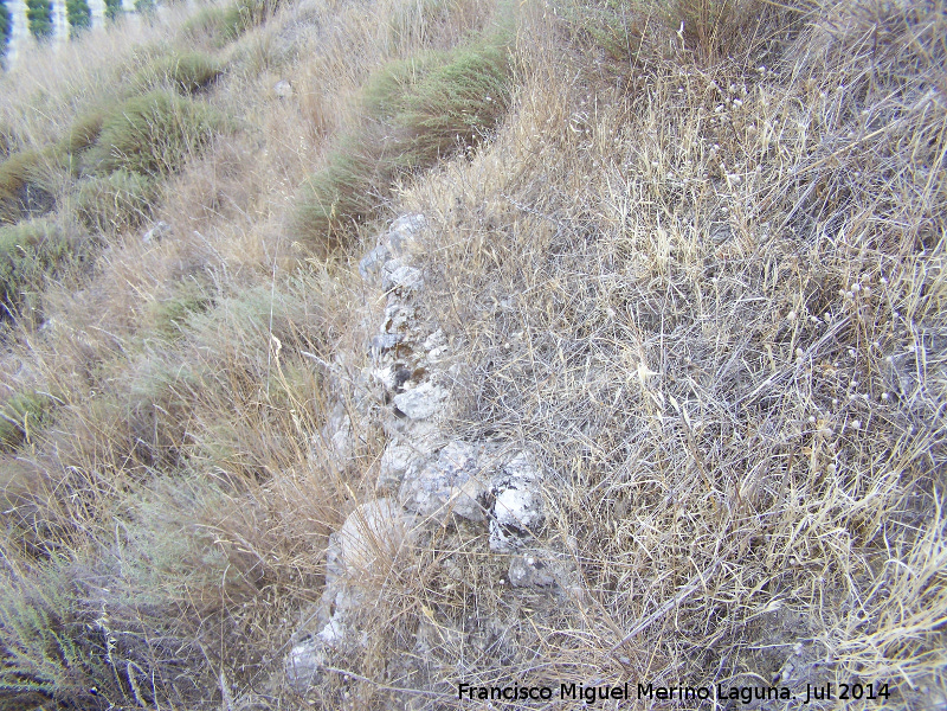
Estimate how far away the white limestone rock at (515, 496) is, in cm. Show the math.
Endpoints: (517, 454), (517, 549)
Real size ≈ 32.0 cm
Size in the image = 549 - 454 = 95 px
Focal length ≈ 520 px
Distance from the camera = focal length × real size / size in the image = 520 × 32.0 / 95 = 175.2 cm
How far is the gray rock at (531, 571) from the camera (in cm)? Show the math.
Endpoints: (507, 572), (553, 572)
Real size ≈ 14.6 cm
Size in the image = 553 - 507 = 46 px
Distance from the camera = focal length × real size / size in the image = 520 × 14.6 / 46 = 165.0 cm
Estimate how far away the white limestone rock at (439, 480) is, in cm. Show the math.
Endpoints: (399, 490), (488, 490)
Real size ≈ 32.7 cm
Size in the image = 488 - 399 = 89 px
Distance from the camera = focal length × real size / size in the image = 520 × 32.7 / 89 = 191.1 cm
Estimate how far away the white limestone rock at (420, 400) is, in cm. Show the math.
Endpoints: (399, 411), (447, 391)
Real size ≈ 21.9 cm
Size in the image = √((447 - 399)² + (411 - 391)²) = 52 px
Distance from the camera = focal length × real size / size in the image = 520 × 21.9 / 52 = 219.0 cm
